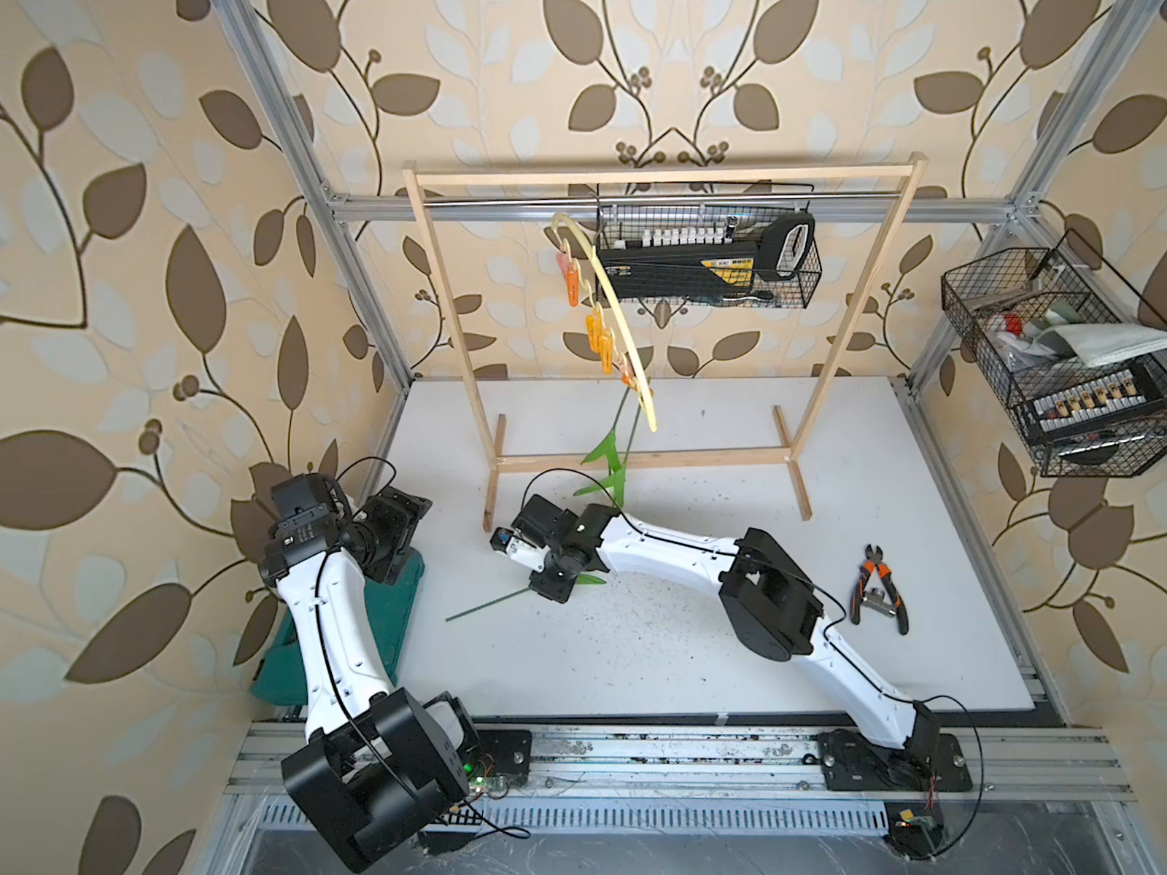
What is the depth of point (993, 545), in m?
1.016
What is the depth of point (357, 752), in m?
0.425
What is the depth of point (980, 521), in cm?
105.2
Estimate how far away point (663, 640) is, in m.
0.868
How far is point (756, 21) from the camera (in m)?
0.745
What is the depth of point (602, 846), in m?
0.695
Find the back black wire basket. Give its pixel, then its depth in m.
(703, 245), 0.851 m
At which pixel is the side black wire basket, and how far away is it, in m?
(1091, 382), 0.700 m
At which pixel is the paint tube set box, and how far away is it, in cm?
(1129, 393), 66.1 cm
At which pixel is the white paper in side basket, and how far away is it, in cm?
(1095, 345), 65.2 cm
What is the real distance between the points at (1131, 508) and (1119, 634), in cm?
18.4
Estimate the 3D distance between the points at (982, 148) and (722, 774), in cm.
104.0
